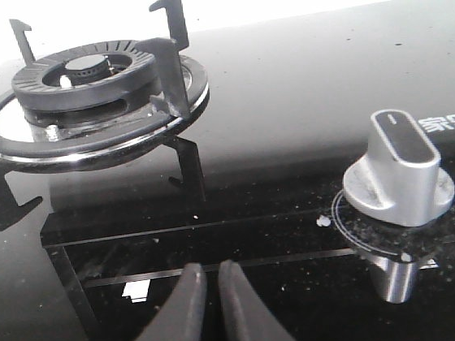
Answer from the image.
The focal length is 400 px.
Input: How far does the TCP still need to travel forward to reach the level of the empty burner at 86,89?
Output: 7.4 inches
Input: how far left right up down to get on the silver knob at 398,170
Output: 2.7 inches to the right / 0.9 inches up
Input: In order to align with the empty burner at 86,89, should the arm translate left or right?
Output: Left
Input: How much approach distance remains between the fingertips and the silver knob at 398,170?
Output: 1.7 inches
